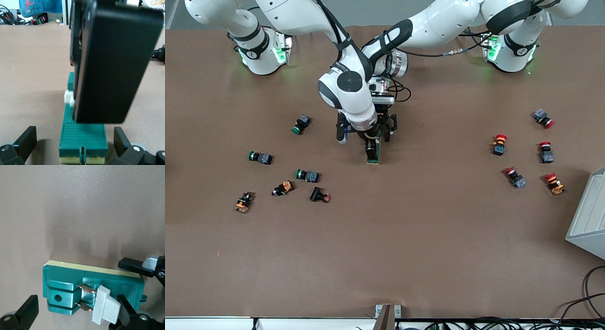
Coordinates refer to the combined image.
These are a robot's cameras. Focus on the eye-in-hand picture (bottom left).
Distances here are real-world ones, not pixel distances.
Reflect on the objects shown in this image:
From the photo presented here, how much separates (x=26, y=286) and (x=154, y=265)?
0.577 ft

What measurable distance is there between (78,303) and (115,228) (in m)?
0.095

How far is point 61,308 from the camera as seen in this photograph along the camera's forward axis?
14.1 centimetres

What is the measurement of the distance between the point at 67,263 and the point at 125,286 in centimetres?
7.8

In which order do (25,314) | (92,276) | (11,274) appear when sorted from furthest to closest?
(11,274), (92,276), (25,314)

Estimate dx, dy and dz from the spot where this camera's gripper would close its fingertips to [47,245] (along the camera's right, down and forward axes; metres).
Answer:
(-0.040, -0.064, 0.014)

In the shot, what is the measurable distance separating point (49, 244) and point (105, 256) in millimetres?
75

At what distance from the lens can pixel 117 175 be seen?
5.65 inches

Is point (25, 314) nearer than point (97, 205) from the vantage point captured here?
Yes

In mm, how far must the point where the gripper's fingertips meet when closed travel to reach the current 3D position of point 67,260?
47

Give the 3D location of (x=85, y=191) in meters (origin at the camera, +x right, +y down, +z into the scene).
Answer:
(0.003, -0.065, 0.153)

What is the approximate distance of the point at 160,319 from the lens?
17.5cm

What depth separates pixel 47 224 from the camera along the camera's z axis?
0.561 feet

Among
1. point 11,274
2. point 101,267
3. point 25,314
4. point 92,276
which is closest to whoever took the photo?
point 25,314

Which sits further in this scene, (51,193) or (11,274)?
(11,274)

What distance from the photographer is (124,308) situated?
4.62 inches

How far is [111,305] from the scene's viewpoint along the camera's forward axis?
4.99 inches

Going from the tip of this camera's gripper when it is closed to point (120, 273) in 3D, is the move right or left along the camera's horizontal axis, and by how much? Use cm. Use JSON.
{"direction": "right", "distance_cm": 5.1}

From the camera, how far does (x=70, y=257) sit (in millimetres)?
176

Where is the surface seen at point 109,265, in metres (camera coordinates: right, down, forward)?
(0.035, 0.023, 0.170)

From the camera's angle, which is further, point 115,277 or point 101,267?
point 101,267

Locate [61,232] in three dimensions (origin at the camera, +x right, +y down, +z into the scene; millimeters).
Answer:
(-27, -19, 170)

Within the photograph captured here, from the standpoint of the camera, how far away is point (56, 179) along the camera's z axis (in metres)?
0.155

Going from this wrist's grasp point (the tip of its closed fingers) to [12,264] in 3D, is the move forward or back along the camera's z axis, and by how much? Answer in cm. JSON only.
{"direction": "forward", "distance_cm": 3.1}

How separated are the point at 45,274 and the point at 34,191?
102mm

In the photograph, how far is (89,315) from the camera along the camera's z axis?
193 mm

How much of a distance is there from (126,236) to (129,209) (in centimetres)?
3.1
